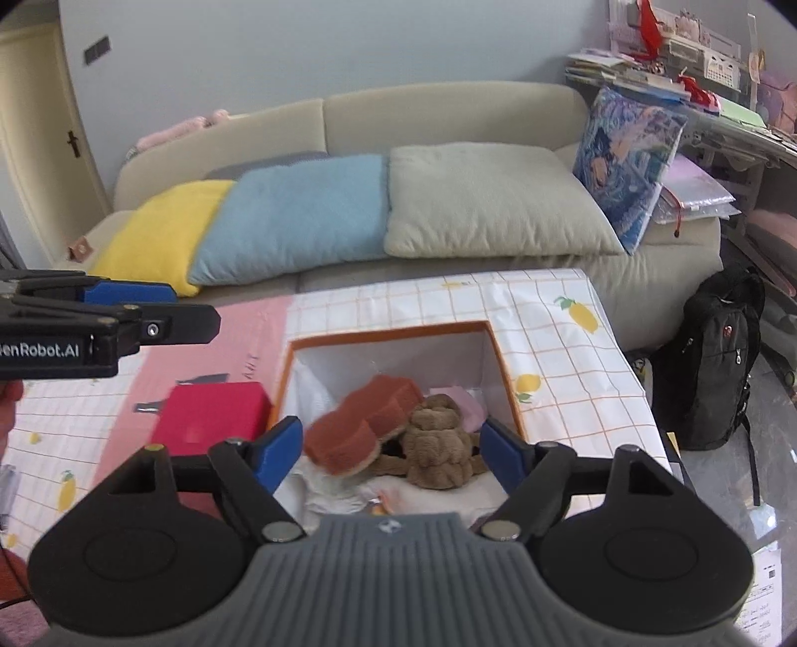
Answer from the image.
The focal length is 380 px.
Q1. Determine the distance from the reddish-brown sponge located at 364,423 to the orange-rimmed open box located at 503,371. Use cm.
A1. Close to 13.2 centimeters.

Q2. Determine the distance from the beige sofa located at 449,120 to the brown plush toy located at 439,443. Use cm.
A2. Close to 115.7 centimeters.

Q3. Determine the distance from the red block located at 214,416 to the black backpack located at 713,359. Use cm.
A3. Close to 89.1 centimeters.

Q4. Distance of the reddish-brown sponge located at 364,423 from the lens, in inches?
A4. Around 12.6 inches.

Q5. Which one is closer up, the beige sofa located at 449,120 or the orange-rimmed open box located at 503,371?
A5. Going with the orange-rimmed open box.

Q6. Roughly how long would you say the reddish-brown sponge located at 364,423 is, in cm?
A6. Approximately 12.1 centimeters.

